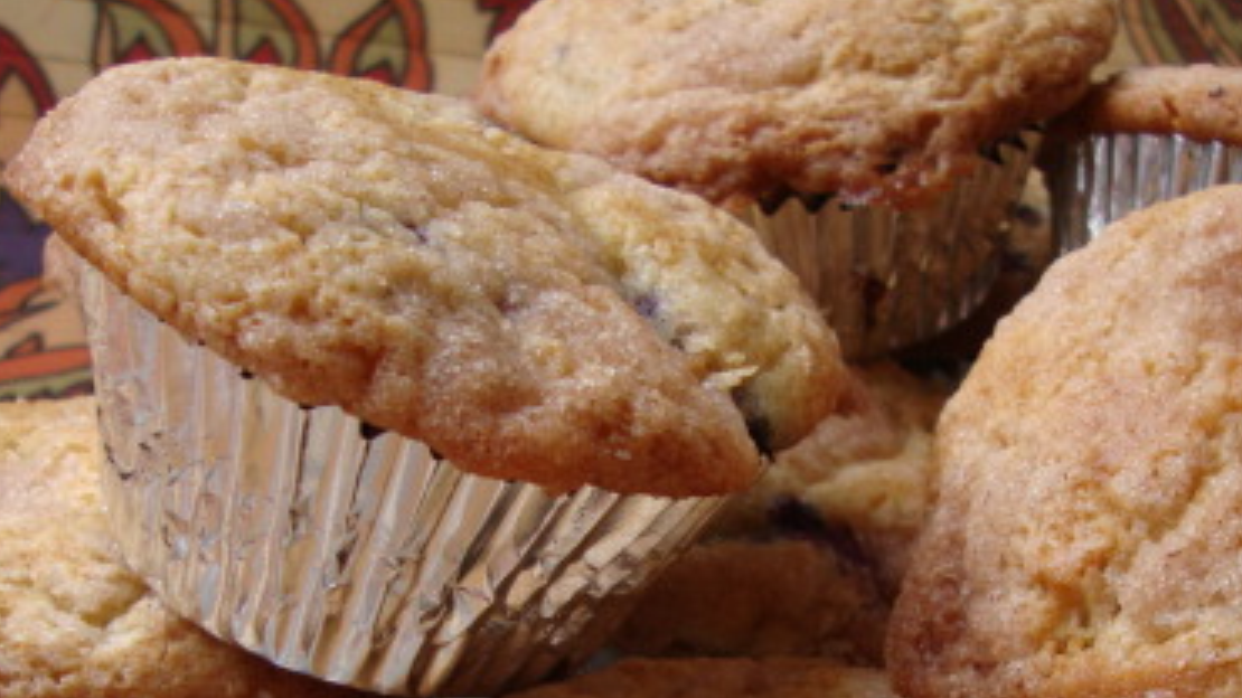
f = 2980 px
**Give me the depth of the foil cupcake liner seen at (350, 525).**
Approximately 261 mm.

